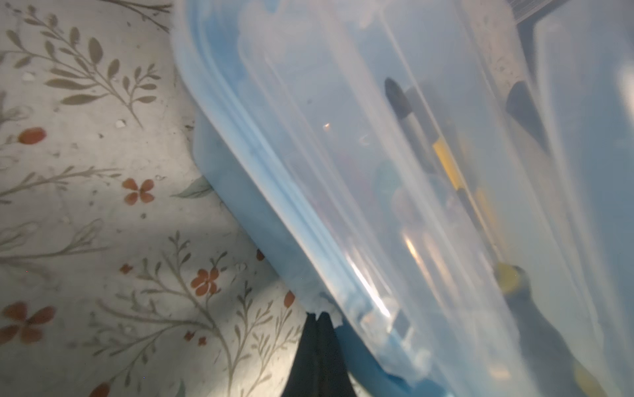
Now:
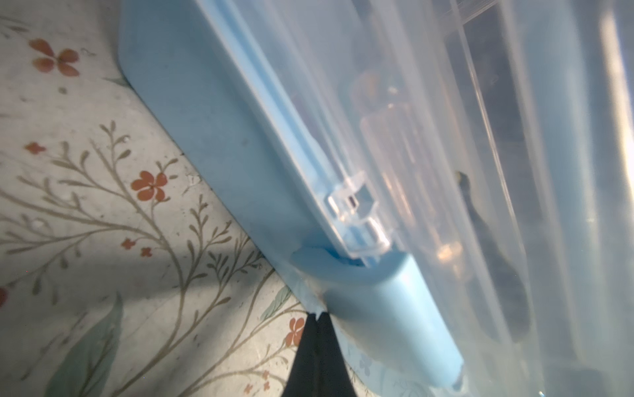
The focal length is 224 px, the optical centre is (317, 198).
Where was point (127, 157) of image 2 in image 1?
[188, 259]
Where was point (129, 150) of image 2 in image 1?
[189, 253]
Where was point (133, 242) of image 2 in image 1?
[192, 334]
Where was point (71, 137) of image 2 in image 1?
[149, 253]
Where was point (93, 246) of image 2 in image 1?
[164, 342]
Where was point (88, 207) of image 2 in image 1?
[160, 310]
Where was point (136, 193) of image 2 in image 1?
[194, 290]
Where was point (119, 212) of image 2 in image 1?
[182, 309]
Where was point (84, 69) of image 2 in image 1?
[157, 192]
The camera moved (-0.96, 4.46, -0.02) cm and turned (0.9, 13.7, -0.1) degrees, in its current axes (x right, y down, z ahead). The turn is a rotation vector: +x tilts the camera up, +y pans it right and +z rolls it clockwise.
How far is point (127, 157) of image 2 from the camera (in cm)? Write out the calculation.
In image 1: (188, 259)
Lens distortion: small
Corrected for the turn = (188, 259) rotated by (-0.9, -13.7, 0.1) degrees = (102, 275)
Shift in y = 275 - 157 = 118 px
Pixels from centre = 275 - 198 = 77 px
Depth = (focal length * move down - pixels from centre * move ahead) / shift = (224 * 4.46 - 77 * (-0.02)) / 118 = (999.04 - (-1.54)) / 118 = 1000.58 / 118 = 8.5 cm
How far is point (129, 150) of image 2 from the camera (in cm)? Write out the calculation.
In image 1: (189, 253)
Lens distortion: small
Corrected for the turn = (189, 253) rotated by (-0.9, -13.7, 0.1) degrees = (104, 268)
Shift in y = 268 - 150 = 118 px
Pixels from centre = 268 - 198 = 70 px
Depth = (focal length * move down - pixels from centre * move ahead) / shift = (224 * 4.46 - 70 * (-0.02)) / 118 = (999.04 - (-1.4)) / 118 = 1000.44 / 118 = 8.5 cm
